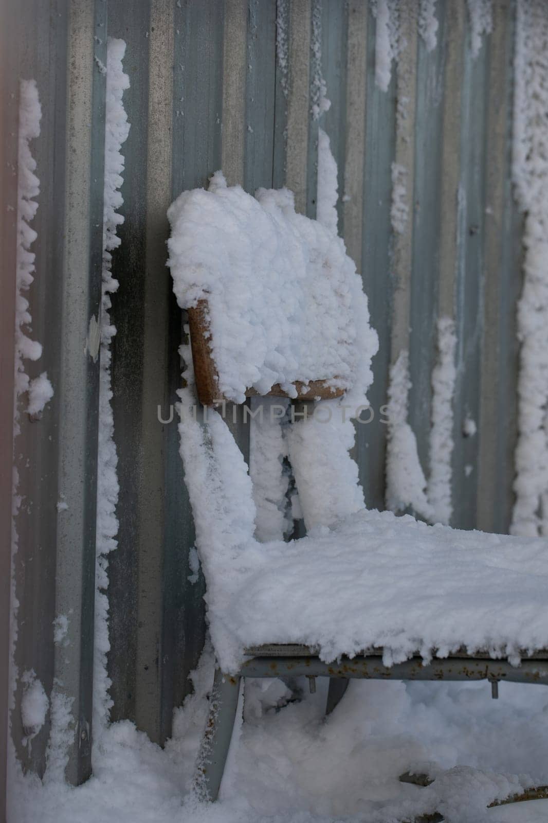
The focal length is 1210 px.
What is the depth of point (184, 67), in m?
1.81
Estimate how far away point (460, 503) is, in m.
2.45
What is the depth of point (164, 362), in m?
1.78
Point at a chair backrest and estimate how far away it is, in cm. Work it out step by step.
Location: (267, 297)
Edges: (191, 192), (360, 401)
Size in the image = √((360 - 191)² + (401 - 192)²) = 269 px
Actual size ≈ 38.0 cm
Distance from the camera = focal length · actual size / size in the image = 1210 · 38.0 / 269 = 170.9 cm
